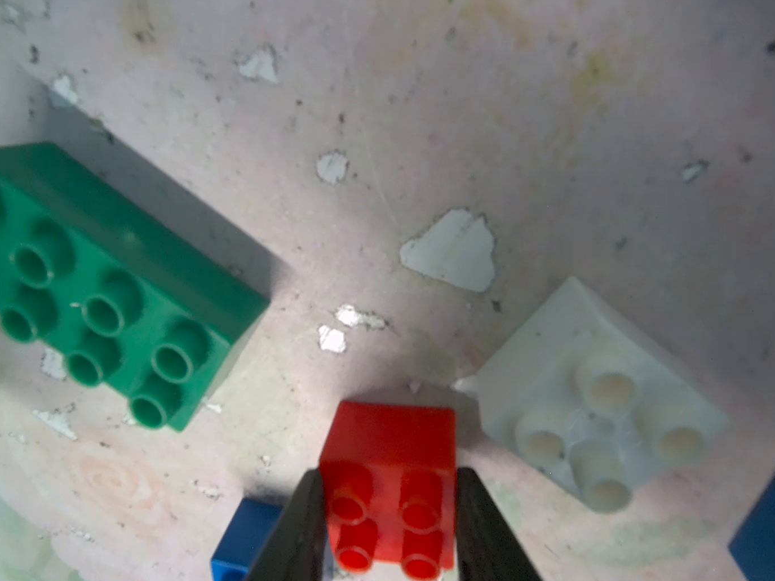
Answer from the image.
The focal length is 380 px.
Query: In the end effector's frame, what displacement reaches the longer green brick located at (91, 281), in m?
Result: Left 0.061 m / up 0.049 m / forward 0.007 m
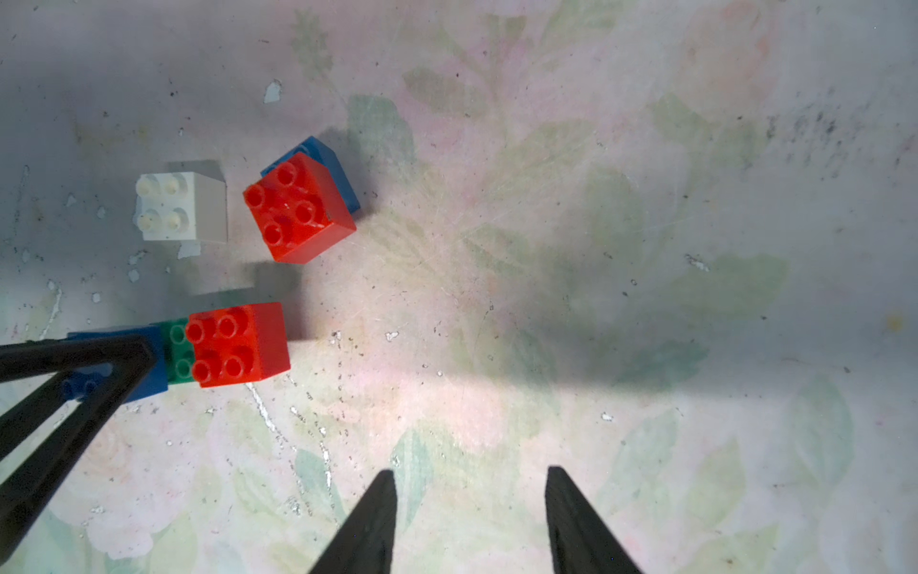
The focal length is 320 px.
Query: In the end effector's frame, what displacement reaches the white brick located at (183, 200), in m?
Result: Left 0.144 m / up 0.054 m / forward 0.105 m
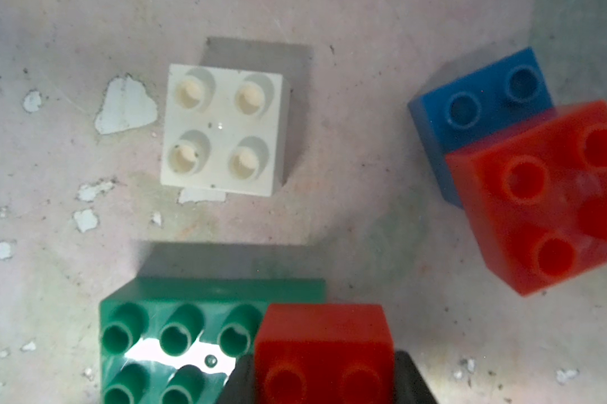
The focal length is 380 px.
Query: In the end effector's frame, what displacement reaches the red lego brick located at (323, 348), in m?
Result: Right 0.002 m / up 0.012 m / back 0.005 m
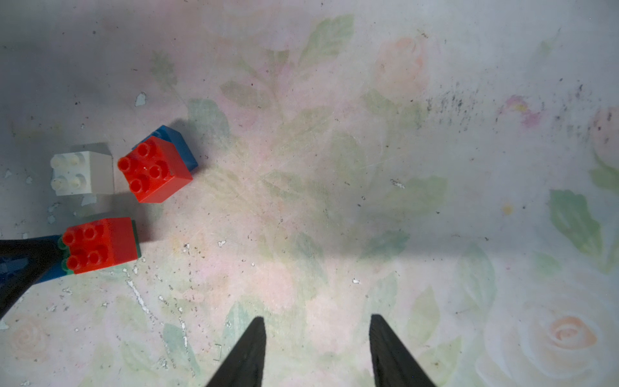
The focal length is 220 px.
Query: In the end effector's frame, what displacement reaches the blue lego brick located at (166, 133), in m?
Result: Left 0.114 m / up 0.054 m / forward 0.109 m
